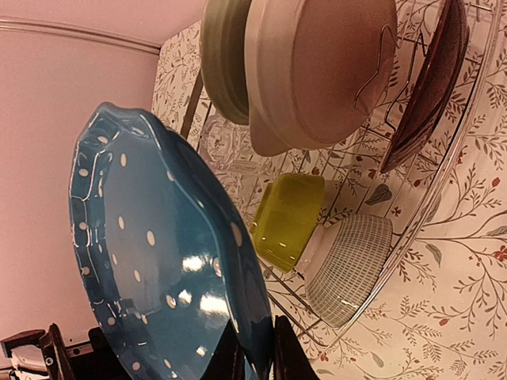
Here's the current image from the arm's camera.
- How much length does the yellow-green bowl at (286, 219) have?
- The longest visible dimension of the yellow-green bowl at (286, 219) is 0.094 meters.
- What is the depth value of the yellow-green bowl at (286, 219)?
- The yellow-green bowl at (286, 219) appears at a camera distance of 0.245 meters.
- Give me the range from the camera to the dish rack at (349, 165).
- Along the camera's viewing axis, the dish rack at (349, 165) is 0.302 meters out.
